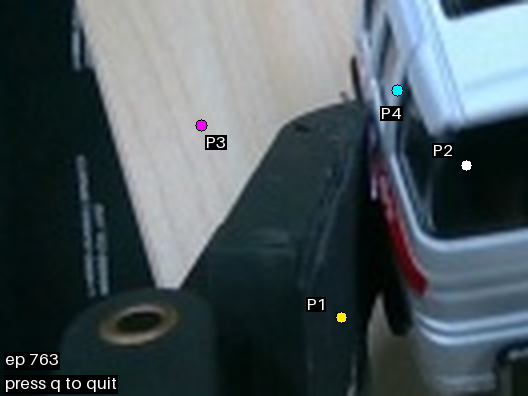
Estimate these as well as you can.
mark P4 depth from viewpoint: 0.082 meters
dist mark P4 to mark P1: 0.022 meters
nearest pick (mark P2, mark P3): mark P2
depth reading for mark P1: 0.080 meters
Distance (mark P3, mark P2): 0.069 meters
